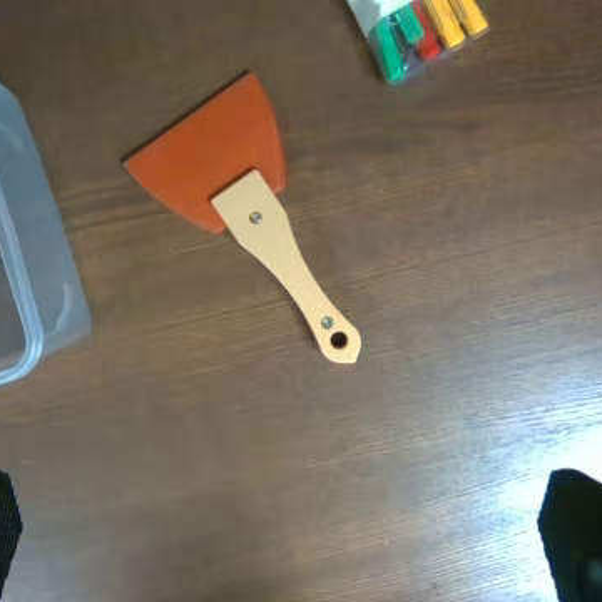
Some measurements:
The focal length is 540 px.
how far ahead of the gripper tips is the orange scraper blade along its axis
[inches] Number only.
10.7
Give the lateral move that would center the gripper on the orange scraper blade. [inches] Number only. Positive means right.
-1.1
